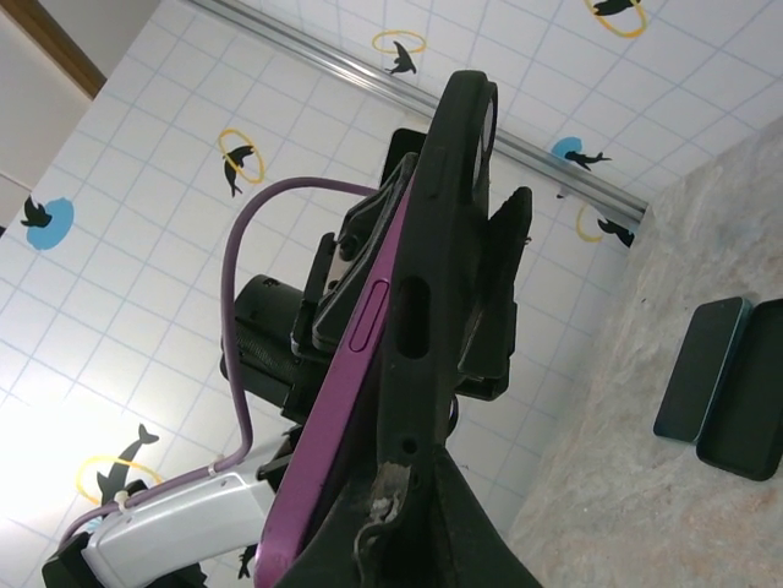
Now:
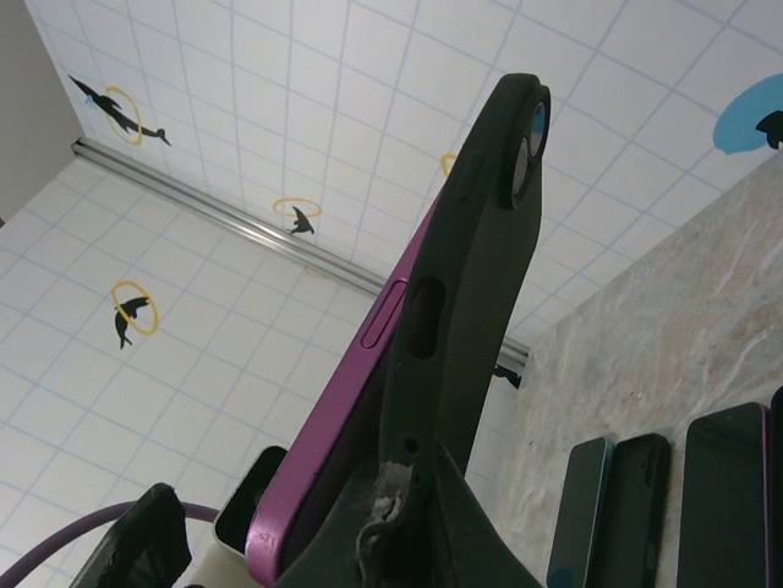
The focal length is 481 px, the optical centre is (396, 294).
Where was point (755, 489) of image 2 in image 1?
out of view
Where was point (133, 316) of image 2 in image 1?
[241, 165]
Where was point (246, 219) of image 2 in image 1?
[342, 59]
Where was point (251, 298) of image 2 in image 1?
[351, 146]
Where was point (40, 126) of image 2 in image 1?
out of view
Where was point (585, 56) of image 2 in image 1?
out of view
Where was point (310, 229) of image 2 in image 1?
[411, 68]
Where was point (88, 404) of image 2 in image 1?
[210, 249]
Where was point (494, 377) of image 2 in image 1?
[603, 234]
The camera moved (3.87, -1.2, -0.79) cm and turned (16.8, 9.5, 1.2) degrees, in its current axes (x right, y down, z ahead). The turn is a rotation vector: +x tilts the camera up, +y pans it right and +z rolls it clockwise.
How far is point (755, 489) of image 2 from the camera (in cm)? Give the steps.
Same point in image 1: out of view, so can't triangulate
Depth ≈ 29.3 cm
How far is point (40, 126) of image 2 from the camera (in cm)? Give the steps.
Same point in image 1: out of view, so can't triangulate
Depth ≈ 81.2 cm
